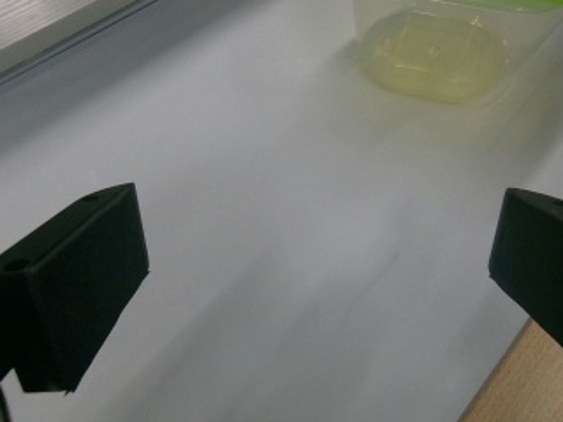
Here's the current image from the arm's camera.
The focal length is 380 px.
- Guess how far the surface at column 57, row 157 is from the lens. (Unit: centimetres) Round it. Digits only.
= 17
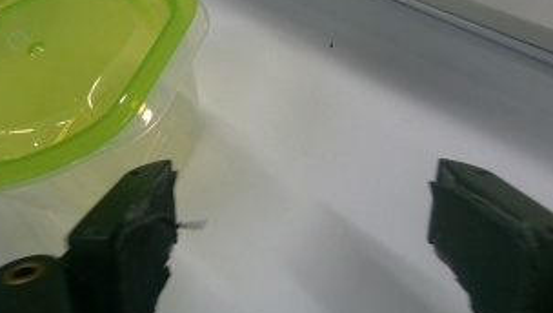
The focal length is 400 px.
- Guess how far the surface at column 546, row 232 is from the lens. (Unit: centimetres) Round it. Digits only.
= 6
